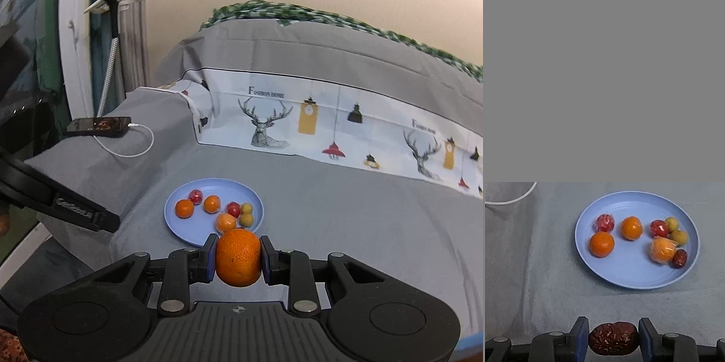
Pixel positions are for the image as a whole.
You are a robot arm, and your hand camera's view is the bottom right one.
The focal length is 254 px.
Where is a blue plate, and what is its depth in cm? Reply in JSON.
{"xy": [623, 278], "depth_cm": 37.8}
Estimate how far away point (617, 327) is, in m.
0.139
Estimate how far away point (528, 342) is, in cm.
31.9
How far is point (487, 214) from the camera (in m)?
0.278
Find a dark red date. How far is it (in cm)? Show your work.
Position in the image: (612, 339)
Endpoints: (613, 323), (613, 356)
Size in the image = 356 − 323 = 33 px
Physical size ≈ 1.9 cm
Distance from the camera = focal length × physical size ÷ size in the image = 254 × 1.9 ÷ 33 = 14.6 cm
